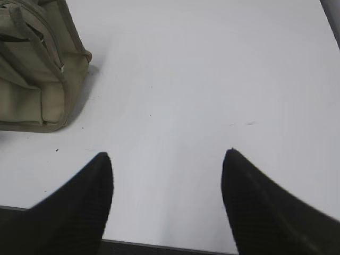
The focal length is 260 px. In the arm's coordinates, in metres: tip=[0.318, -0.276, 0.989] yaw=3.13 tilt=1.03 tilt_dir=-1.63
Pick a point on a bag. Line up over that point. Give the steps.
Bag: at (37, 74)
Where the gripper would land: (153, 247)
Gap right in the image ≈ -0.149 m
Gap up in the image ≈ 0.185 m
Image right, in the arm's axes = (cos(yaw), sin(yaw)) = (cos(3.13), sin(3.13)) = (-1.000, 0.012)
Image up, in the arm's axes = (-sin(yaw), cos(yaw)) = (-0.012, -1.000)
Move = gap right * image right + gap up * image up = -0.149 * (-1.000, 0.012) + 0.185 * (-0.012, -1.000) = (0.147, -0.187) m
Target = tip + move = (0.318, -0.276) + (0.147, -0.187) = (0.465, -0.463) m
Length of the move = sqrt(0.147^2 + (-0.187)^2) = 0.238 m
Lined up to begin with (within 0.02 m)? 0.238 >= 0.02, so no
